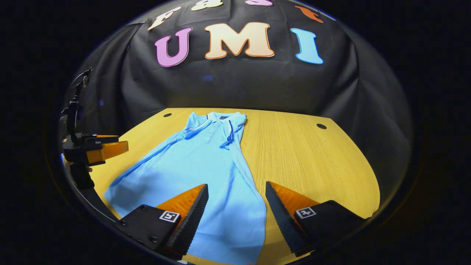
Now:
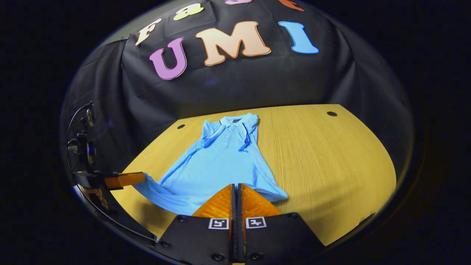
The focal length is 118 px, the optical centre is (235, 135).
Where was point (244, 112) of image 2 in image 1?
[233, 110]
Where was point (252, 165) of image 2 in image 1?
[231, 163]
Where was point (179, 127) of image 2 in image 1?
[166, 115]
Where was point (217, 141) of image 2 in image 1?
[200, 134]
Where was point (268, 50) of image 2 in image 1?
[272, 54]
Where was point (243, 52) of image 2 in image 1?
[246, 51]
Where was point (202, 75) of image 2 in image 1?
[200, 67]
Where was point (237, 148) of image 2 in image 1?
[219, 144]
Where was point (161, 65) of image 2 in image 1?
[163, 52]
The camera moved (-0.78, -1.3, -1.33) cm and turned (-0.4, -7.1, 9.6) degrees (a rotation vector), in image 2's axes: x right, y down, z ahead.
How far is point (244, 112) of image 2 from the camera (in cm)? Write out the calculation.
Same point in image 1: (233, 110)
Lens distortion: small
With the camera's turn undone = (233, 110) rotated by (0.4, 7.1, -9.6) degrees = (243, 109)
Disparity in y = 109 - 112 = -3 px, too small to triangulate
Depth by eye ≈ 63.8 cm
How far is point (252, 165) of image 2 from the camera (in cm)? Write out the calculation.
Same point in image 1: (231, 163)
Lens distortion: too large to triangulate
Depth by eye ≈ 30.3 cm
